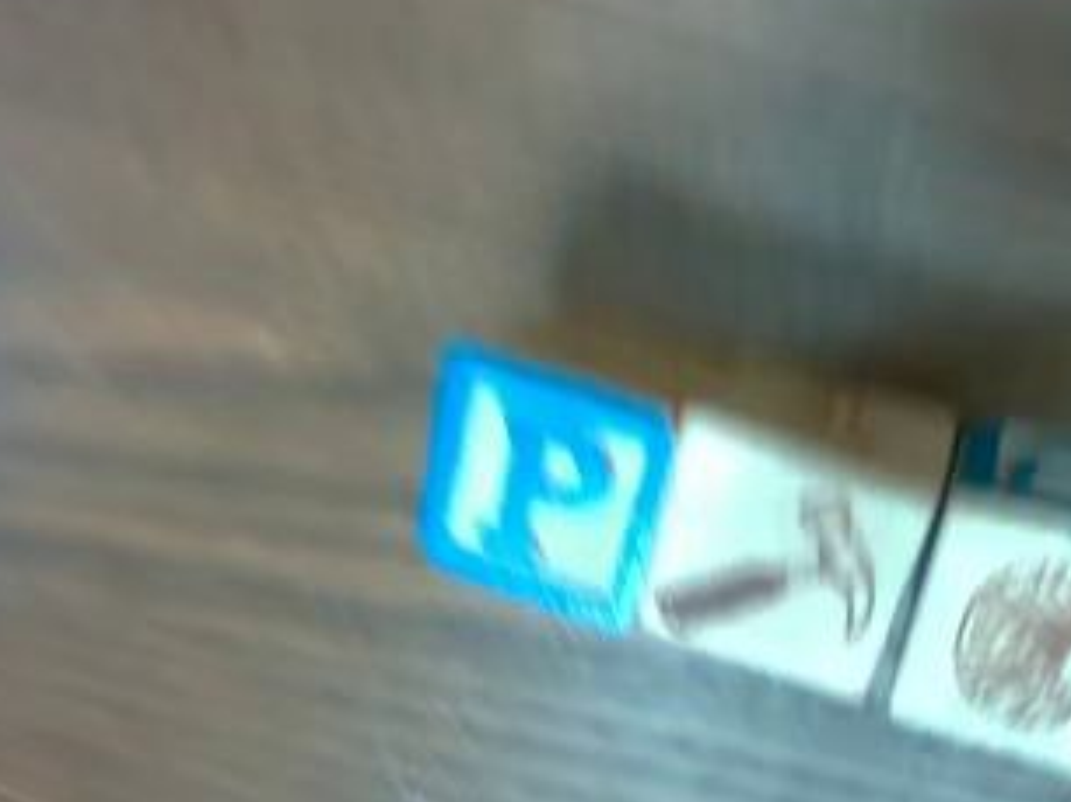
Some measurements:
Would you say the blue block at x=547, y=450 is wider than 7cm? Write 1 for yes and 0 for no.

0

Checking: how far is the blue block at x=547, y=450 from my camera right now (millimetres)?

The blue block at x=547, y=450 sits about 136mm away.

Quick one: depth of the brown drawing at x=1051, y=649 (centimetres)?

12.8cm, roughly.

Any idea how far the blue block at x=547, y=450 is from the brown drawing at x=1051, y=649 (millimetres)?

About 63mm.

